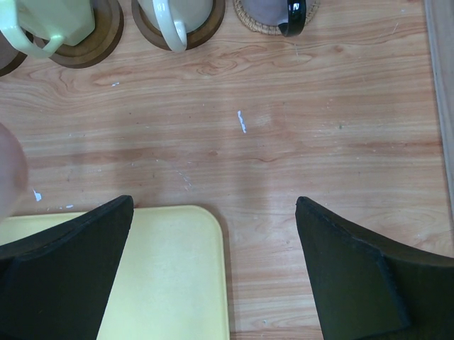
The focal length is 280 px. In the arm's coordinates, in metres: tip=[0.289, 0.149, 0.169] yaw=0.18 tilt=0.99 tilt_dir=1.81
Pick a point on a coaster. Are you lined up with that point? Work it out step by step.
Coaster: at (100, 44)
Going straight down, the gripper lands at: (230, 203)
Error right in the picture ~ -0.152 m
Error up in the picture ~ 0.183 m
Picture right, in the arm's axes = (cos(yaw), sin(yaw)) = (cos(0.18), sin(0.18)) = (0.984, 0.179)
Picture up, in the arm's axes = (-sin(yaw), cos(yaw)) = (-0.179, 0.984)
Move = error right * picture right + error up * picture up = -0.152 * (0.984, 0.179) + 0.183 * (-0.179, 0.984) = (-0.182, 0.153) m
Goal = tip + move = (0.289, 0.149) + (-0.182, 0.153) = (0.107, 0.302) m
Distance to move = sqrt((-0.182)**2 + 0.153**2) = 0.238 m
Lined up (within 0.02 m)? 0.238 >= 0.02, so no
